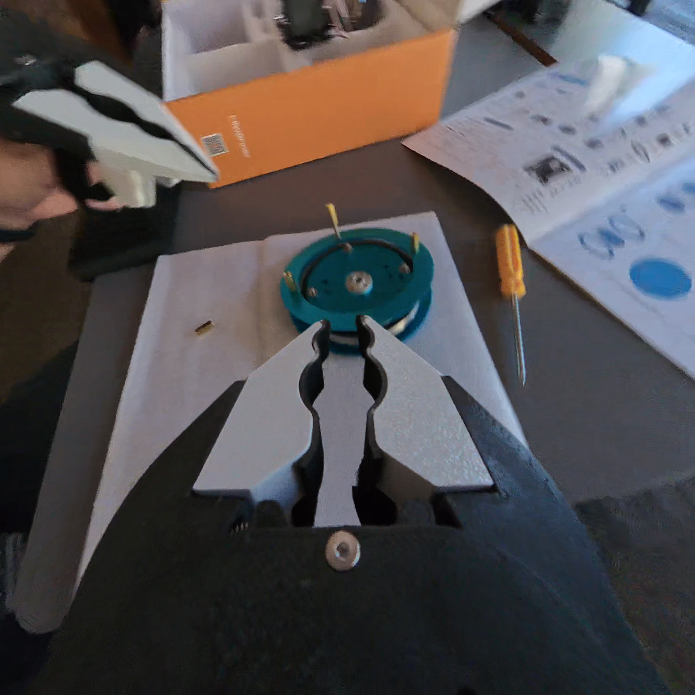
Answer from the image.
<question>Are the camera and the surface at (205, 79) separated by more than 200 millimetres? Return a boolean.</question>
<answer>true</answer>
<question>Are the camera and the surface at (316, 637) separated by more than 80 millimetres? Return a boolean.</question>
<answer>false</answer>
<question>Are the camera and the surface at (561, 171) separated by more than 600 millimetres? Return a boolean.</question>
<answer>false</answer>
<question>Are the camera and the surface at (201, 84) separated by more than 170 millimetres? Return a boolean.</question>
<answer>true</answer>
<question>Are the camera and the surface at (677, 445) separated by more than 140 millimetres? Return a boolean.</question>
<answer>true</answer>
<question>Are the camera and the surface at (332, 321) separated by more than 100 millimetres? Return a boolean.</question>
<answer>true</answer>
